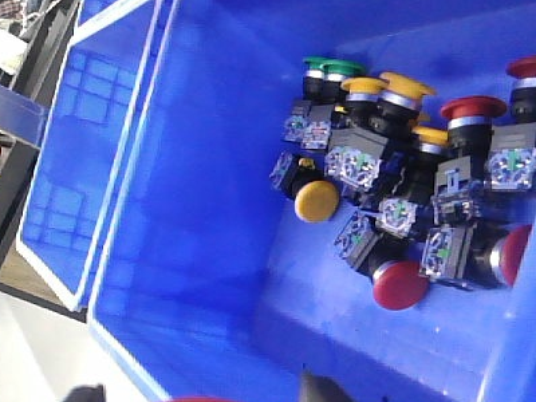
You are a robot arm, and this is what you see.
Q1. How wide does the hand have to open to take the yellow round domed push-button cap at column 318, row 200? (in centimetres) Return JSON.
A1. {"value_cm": 3.6}

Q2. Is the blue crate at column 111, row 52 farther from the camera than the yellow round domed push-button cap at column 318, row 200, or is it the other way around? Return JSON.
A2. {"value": "blue crate"}

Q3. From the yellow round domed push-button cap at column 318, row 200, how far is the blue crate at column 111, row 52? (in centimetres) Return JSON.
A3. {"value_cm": 52.4}

